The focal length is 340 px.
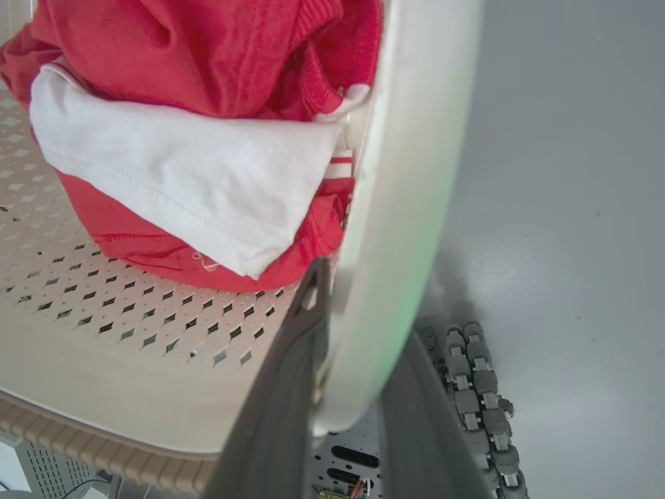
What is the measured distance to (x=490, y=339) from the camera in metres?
0.419

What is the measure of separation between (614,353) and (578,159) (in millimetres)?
231

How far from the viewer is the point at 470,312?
414mm

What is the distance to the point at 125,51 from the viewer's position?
0.159 meters

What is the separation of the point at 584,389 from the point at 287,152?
464 mm

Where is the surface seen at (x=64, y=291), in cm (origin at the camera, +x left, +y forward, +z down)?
(14.9, 18.8, 2.3)

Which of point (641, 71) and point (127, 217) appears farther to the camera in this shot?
point (641, 71)

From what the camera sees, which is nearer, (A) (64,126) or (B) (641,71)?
(A) (64,126)

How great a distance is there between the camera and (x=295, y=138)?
17.5 cm

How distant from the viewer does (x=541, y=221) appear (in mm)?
362

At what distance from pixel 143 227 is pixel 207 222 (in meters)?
0.050

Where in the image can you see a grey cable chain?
(479,388)

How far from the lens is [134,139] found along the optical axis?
167 mm

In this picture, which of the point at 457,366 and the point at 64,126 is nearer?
the point at 64,126

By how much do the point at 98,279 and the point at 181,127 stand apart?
10.1 cm

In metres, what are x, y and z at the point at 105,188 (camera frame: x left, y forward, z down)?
(0.119, 0.178, -0.032)

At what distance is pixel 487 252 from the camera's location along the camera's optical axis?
15.23 inches

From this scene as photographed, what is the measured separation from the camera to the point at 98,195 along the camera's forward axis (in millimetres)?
191
